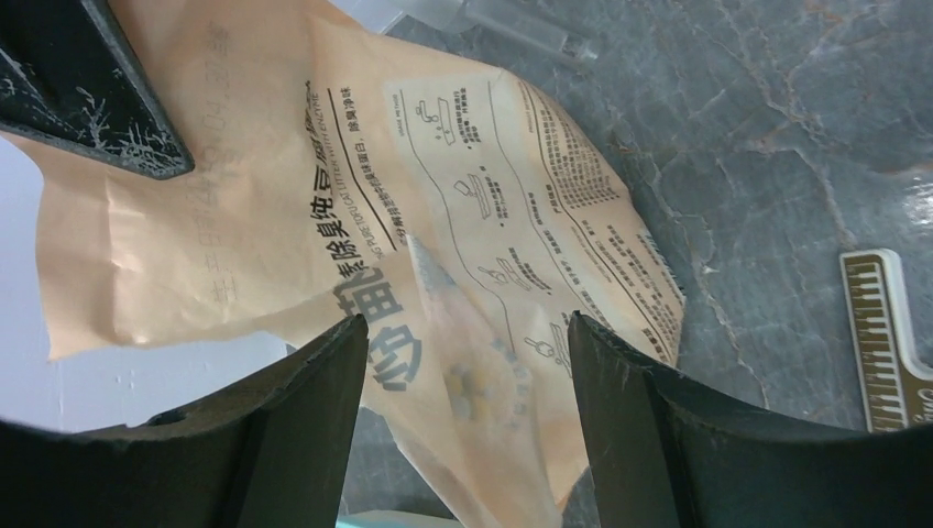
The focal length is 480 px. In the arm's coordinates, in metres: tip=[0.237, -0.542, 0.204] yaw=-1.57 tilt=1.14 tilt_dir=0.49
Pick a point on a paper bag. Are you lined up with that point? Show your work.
Paper bag: pixel (403, 197)
Spot straight below the gripper: (635, 312)
Error right in the image ≈ -0.064 m
Error up in the image ≈ 0.052 m
Image right, in the arm's axes = (cos(yaw), sin(yaw)) = (cos(-1.57), sin(-1.57)) = (0.001, -1.000)
Image up, in the arm's axes = (-sin(yaw), cos(yaw)) = (1.000, 0.001)
Move = error right × image right + error up × image up = -0.064 × (0.001, -1.000) + 0.052 × (1.000, 0.001) = (0.052, 0.064) m
New position = tip + move = (0.237, -0.542) + (0.052, 0.064) = (0.289, -0.478) m
Distance to move = √(0.052² + 0.064²) = 0.082 m
Lined up (within 0.02 m)? 0.082 ≥ 0.02, so no
